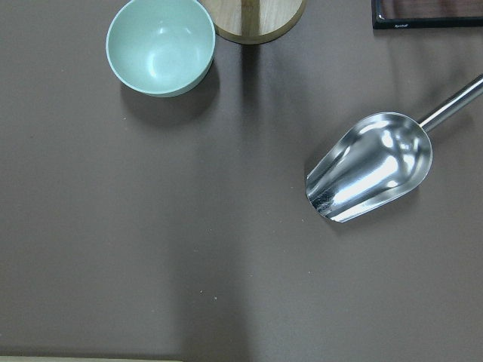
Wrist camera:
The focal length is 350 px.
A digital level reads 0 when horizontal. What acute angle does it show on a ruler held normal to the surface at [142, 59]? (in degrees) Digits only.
54
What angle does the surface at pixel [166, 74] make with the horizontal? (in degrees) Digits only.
3
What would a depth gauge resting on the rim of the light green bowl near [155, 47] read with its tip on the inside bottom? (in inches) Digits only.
1.7
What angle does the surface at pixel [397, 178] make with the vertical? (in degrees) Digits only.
79
